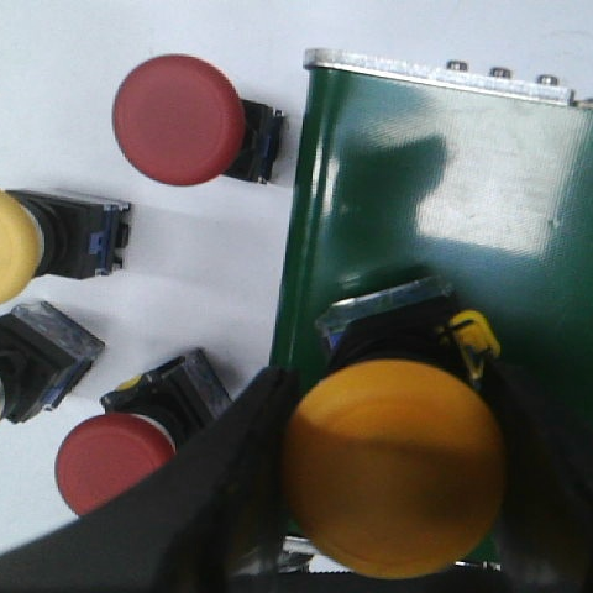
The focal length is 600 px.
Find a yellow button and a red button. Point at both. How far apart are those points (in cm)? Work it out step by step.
Yellow button: pixel (14, 231), depth ≈ 18.1 cm
Red button: pixel (177, 111), depth ≈ 17.6 cm
Difference across the image ≈ 6.1 cm
Depth difference = 18.1 - 17.6 = 0.5 cm
Distance = √(difference across the image² + depth difference²) = √(6.1² + 0.5²) = 6.1 cm
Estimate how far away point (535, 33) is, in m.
0.244
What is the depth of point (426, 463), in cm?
9.9
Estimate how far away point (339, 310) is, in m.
0.168
